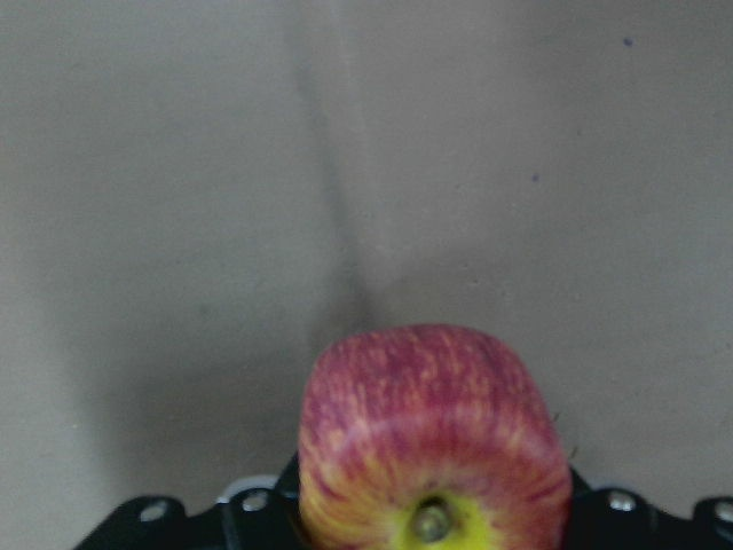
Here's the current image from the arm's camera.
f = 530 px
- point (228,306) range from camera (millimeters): 158
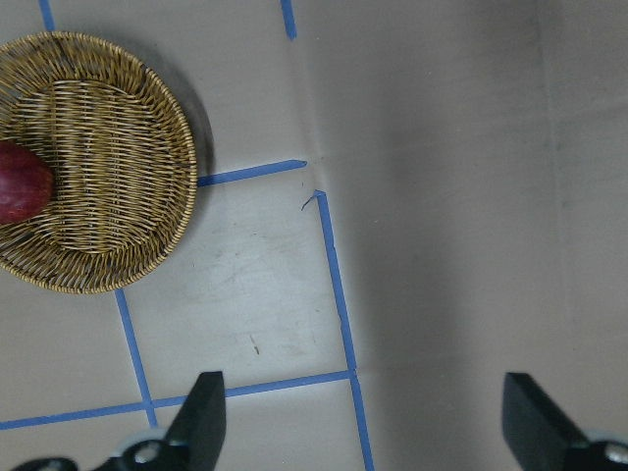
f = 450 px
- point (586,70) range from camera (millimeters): 441
